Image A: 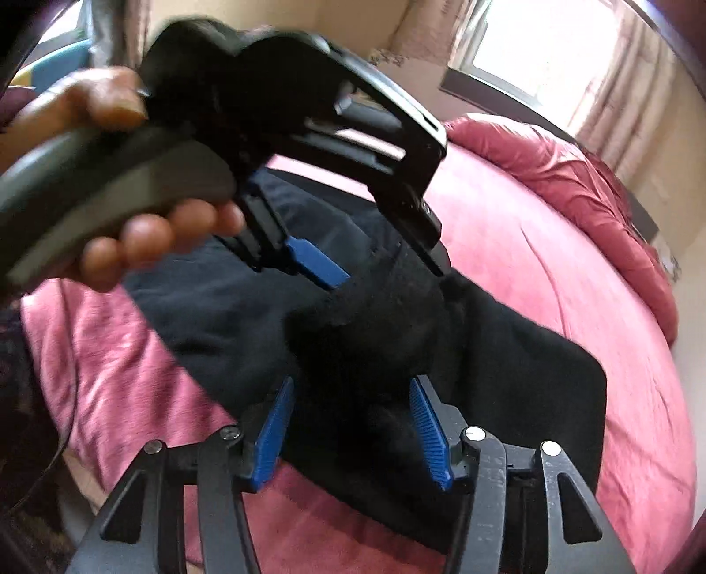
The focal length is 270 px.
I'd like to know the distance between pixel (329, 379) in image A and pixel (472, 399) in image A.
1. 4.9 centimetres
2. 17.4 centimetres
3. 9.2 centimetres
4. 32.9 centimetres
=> 3.
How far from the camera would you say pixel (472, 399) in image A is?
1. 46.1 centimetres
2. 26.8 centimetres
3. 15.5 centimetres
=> 3.
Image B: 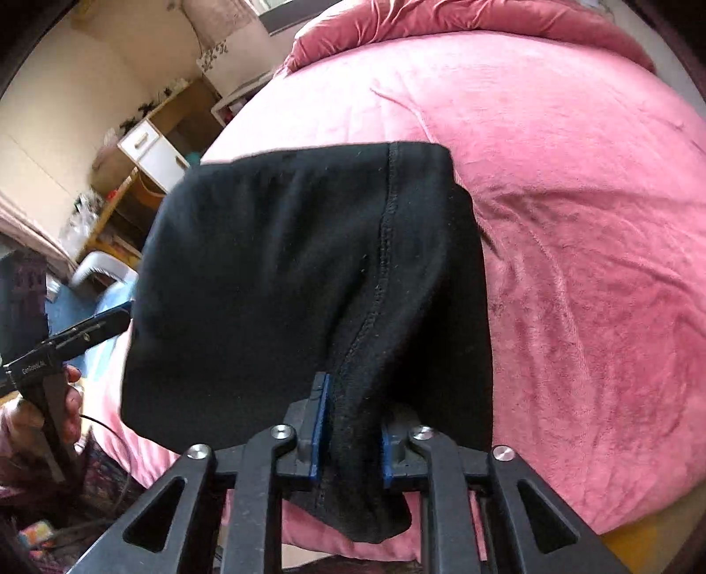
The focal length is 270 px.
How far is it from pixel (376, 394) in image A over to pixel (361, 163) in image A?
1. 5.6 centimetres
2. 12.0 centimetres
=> 2.
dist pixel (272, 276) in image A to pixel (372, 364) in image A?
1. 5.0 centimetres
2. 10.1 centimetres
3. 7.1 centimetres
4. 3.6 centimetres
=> 2.
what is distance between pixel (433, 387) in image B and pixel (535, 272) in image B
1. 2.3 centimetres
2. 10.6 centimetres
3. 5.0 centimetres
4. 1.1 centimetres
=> 2.
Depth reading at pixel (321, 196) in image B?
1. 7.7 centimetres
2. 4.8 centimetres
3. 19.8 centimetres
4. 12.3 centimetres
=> 4.
